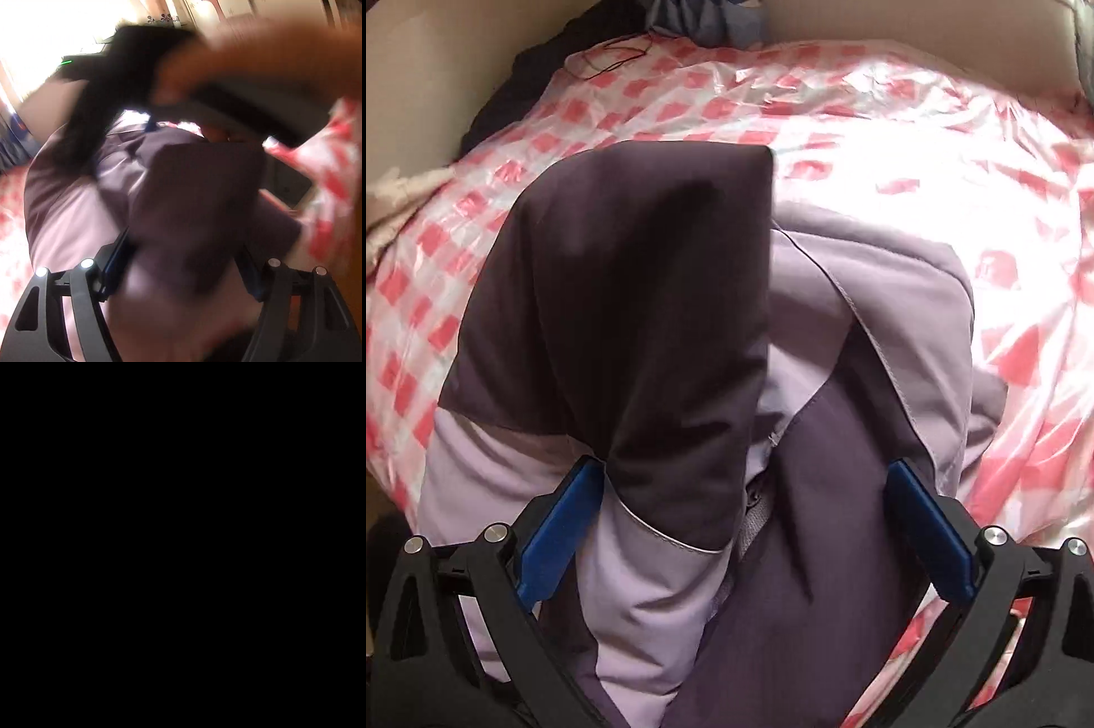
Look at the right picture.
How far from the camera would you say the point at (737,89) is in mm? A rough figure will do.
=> 525 mm
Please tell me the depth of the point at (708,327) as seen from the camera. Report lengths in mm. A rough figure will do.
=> 90 mm
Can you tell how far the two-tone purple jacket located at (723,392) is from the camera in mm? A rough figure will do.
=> 93 mm
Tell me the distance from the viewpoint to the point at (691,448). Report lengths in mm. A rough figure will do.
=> 93 mm
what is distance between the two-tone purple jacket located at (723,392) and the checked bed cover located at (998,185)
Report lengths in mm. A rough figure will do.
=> 485 mm
